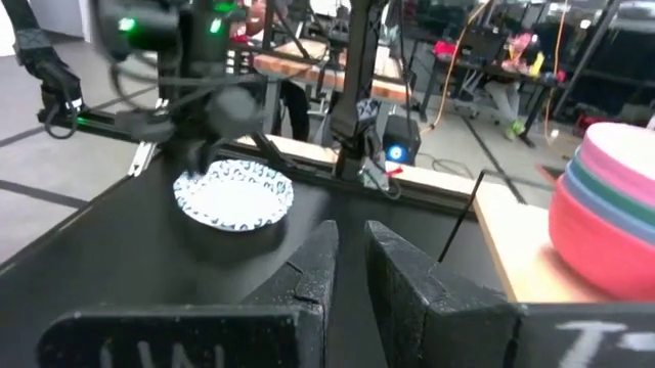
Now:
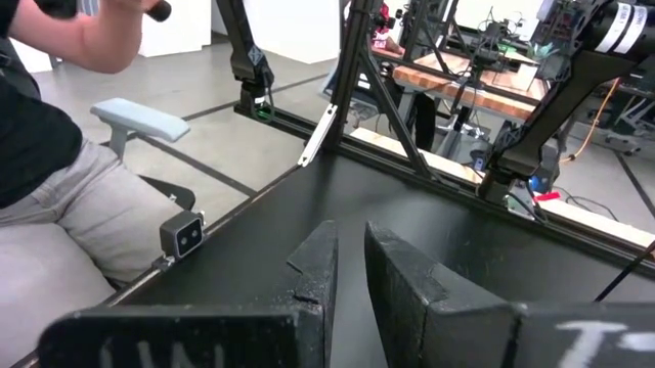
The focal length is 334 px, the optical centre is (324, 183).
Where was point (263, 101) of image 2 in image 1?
[80, 105]
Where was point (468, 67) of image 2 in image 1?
[326, 51]
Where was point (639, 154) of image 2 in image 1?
[479, 117]
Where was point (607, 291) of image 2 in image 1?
[449, 242]
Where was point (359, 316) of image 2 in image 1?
hidden
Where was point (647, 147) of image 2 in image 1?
[483, 111]
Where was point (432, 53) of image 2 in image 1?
[291, 40]
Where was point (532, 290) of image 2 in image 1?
hidden
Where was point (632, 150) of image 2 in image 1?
[474, 114]
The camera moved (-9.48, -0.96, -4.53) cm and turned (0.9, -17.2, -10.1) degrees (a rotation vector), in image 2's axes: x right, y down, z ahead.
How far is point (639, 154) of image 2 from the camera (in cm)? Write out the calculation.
In image 1: (479, 117)
Lens distortion: small
With the camera's turn undone = (479, 117) rotated by (-0.9, 17.2, 10.1) degrees = (637, 153)
Shift in x = 637 - 639 = -2 px, too small to triangulate
Depth: about 343.7 cm
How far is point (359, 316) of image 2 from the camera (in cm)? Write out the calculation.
In image 1: hidden, so can't triangulate
Depth: about 40.9 cm
